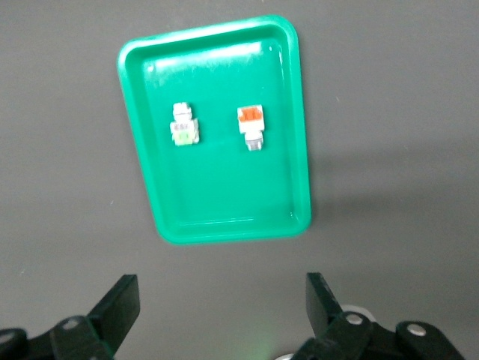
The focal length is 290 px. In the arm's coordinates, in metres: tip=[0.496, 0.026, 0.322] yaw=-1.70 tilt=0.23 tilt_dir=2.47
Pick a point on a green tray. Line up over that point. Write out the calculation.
Green tray: pixel (215, 191)
Going straight down, the gripper lands at: (258, 165)
Gap right in the image ≈ -0.076 m
Gap up in the image ≈ -0.047 m
Image right, in the arm's axes = (cos(yaw), sin(yaw)) = (cos(-1.70), sin(-1.70)) = (-0.129, -0.992)
Image up, in the arm's axes = (-sin(yaw), cos(yaw)) = (0.992, -0.129)
Move = gap right × image right + gap up × image up = -0.076 × (-0.129, -0.992) + (-0.047) × (0.992, -0.129) = (-0.037, 0.081) m
Target = tip + move = (0.496, 0.026) + (-0.037, 0.081) = (0.459, 0.107) m
Length of the move = √((-0.037)² + 0.081²) = 0.089 m
Lined up before the move (within 0.02 m)? 0.089 ≥ 0.02, so no
